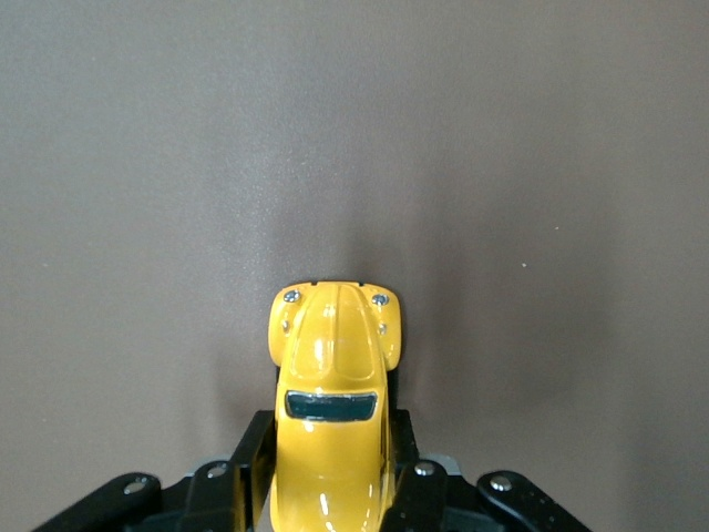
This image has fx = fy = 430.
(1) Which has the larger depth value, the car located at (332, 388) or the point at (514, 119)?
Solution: the point at (514, 119)
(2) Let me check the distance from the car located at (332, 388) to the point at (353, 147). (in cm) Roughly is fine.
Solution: 9 cm
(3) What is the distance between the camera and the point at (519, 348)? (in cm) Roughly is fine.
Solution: 17 cm
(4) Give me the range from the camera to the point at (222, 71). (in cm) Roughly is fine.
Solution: 16 cm
